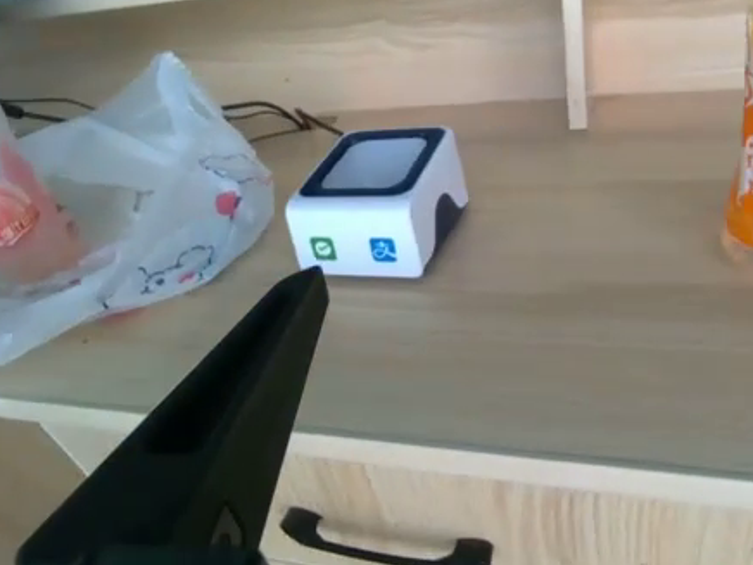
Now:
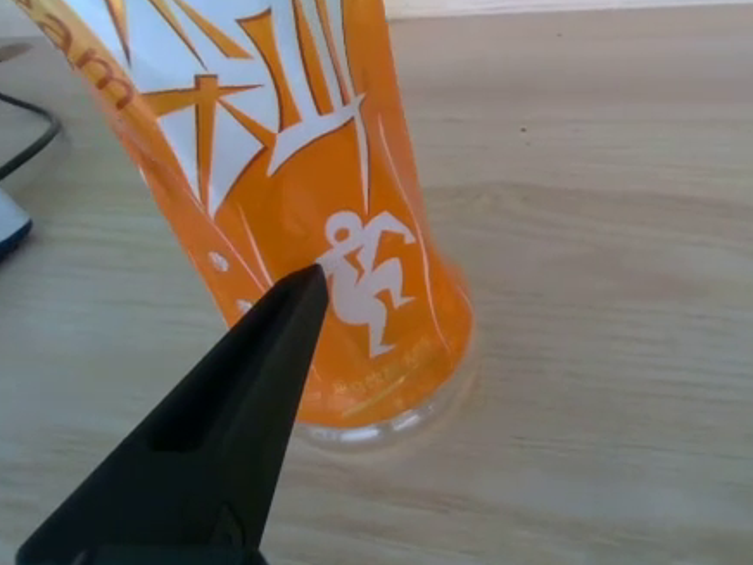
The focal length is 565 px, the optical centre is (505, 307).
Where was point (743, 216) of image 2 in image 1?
out of view
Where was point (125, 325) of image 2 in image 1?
[573, 243]
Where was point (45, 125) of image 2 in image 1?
hidden
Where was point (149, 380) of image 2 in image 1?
[614, 262]
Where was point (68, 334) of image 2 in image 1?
[538, 248]
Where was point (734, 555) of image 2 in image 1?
out of view
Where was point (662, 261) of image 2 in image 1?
out of view
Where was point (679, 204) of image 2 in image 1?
out of view
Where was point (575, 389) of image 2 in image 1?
out of view
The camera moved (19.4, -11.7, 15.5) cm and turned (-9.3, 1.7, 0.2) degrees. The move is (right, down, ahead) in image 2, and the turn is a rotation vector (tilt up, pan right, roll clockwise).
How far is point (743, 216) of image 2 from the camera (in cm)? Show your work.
Match in image 1: out of view, so can't triangulate
Estimated depth ≈ 23.4 cm
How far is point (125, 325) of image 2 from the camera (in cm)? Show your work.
Match in image 1: (573, 243)
Lens distortion: small
Corrected for the turn = (573, 243) rotated by (9.3, -1.7, -0.2) degrees = (558, 148)
Shift in x = 558 − 125 = 433 px
Pixels from centre = 558 − 505 = 53 px
Depth = (focal length × move right − pixels from centre × move ahead) / shift = (565 × 19.4 − 53 × 15.5) / 433 = (10961 − 821.5) / 433 = 10139.5 / 433 = 23.4 cm
